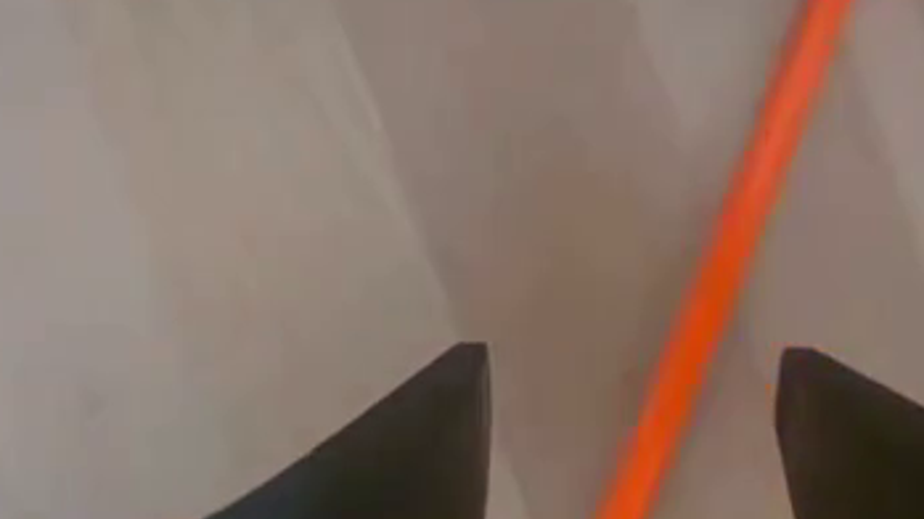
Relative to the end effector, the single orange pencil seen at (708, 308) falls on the right.
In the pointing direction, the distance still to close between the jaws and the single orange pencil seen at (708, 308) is 4 cm.
